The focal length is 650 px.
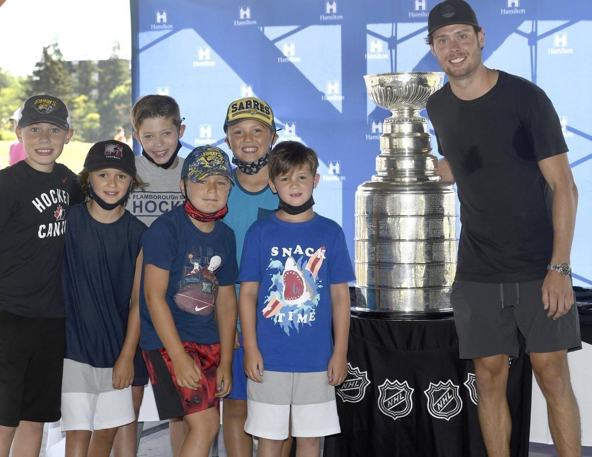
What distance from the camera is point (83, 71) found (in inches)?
1011

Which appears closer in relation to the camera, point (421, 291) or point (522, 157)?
point (522, 157)

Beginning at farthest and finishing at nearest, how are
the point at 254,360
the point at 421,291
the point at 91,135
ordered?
the point at 91,135
the point at 421,291
the point at 254,360

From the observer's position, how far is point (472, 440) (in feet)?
7.88

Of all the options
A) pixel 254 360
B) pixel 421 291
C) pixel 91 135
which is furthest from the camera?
pixel 91 135

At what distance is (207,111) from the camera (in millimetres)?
4918

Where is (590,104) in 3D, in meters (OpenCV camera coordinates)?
(2.11, -0.89, 4.63)

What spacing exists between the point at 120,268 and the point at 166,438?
5.06 ft

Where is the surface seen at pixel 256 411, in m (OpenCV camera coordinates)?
(-0.13, 0.59, 2.10)

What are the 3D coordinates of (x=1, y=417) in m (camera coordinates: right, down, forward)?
(-0.96, 0.62, 2.10)

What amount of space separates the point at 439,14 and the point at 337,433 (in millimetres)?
1416

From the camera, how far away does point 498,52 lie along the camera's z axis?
466 cm

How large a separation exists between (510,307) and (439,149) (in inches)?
25.2

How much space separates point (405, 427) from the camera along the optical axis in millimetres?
2441

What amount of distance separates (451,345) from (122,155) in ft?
4.49

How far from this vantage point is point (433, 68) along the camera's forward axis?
4777mm

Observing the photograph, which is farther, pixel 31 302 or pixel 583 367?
pixel 583 367

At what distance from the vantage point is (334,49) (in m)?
4.85

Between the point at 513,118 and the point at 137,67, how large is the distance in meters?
3.57

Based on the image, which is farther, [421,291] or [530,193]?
[421,291]

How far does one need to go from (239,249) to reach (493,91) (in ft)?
3.34

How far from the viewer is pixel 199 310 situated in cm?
210

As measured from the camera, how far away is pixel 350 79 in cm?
488
